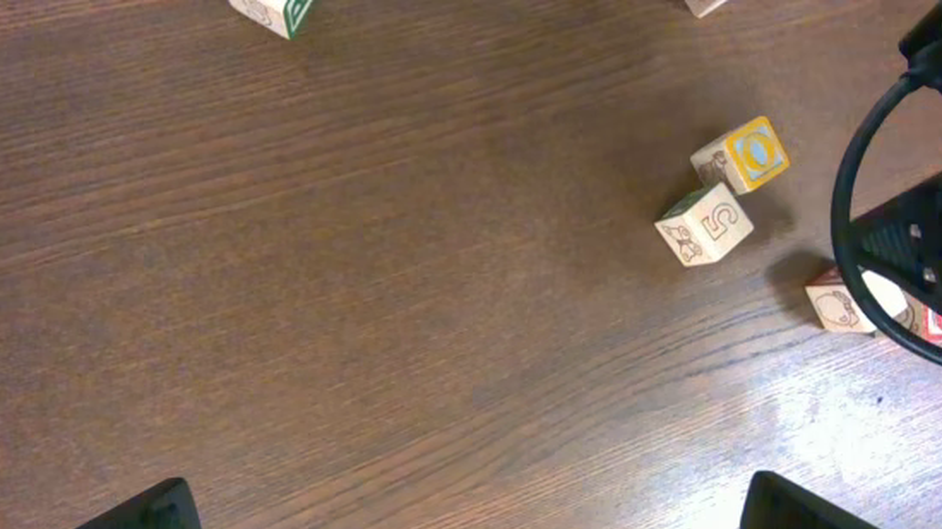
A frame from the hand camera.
[request] Which way does the pale tan block seen at column 706, row 225 travel if it's shoved outward, away from the photo's middle, right or left? Return JSON.
[reply] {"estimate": "right"}
[request] Was the camera aimed too far right to have the yellow-faced cube seen at column 744, row 160 centred? Return JSON.
[reply] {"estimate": "no"}
